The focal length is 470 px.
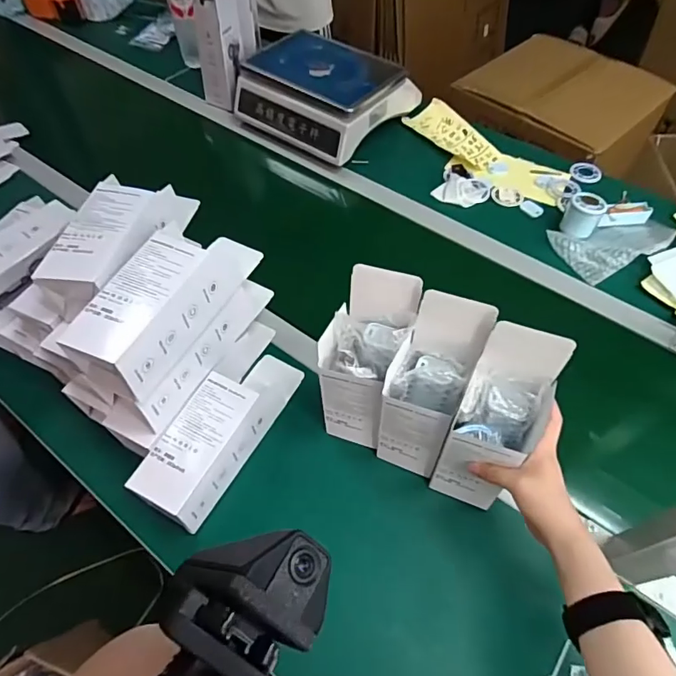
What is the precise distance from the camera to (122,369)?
44.0 cm

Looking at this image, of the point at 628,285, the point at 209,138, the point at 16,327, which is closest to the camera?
the point at 16,327

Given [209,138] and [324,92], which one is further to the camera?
[209,138]

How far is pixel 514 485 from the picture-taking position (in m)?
0.445

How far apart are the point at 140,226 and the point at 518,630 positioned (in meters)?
0.611

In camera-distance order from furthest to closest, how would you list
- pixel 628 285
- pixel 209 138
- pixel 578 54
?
pixel 209 138
pixel 578 54
pixel 628 285

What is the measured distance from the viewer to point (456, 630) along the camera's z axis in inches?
20.20

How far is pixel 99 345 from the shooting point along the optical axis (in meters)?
0.445

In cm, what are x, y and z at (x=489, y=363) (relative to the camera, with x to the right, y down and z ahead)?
(14.7, 2.5, 45.9)

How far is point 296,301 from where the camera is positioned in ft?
4.468

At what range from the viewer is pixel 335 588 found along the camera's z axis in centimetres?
54.4

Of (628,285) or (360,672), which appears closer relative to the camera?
(360,672)

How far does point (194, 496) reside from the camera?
0.515 metres

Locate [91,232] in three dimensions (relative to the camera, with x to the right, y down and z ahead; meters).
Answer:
(-0.273, -0.116, 0.524)

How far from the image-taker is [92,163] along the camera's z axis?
170.2 centimetres

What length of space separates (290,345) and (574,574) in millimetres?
453

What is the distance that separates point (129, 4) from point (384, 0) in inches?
28.76

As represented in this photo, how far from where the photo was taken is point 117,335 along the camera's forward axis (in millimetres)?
452

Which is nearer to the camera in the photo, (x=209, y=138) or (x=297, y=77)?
(x=297, y=77)

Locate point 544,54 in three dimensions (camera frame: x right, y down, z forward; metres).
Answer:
(0.471, -0.648, 1.095)

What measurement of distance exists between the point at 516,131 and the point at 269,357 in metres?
0.813

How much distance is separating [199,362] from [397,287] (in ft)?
0.844

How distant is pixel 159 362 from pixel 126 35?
113.8 cm
